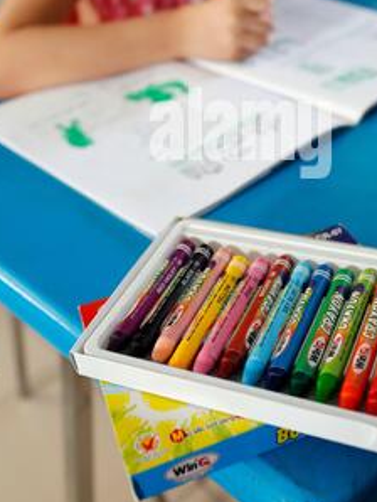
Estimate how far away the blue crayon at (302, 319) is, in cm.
32.2
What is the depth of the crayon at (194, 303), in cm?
33.6
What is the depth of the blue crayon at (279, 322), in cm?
32.4
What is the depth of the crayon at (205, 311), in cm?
33.4
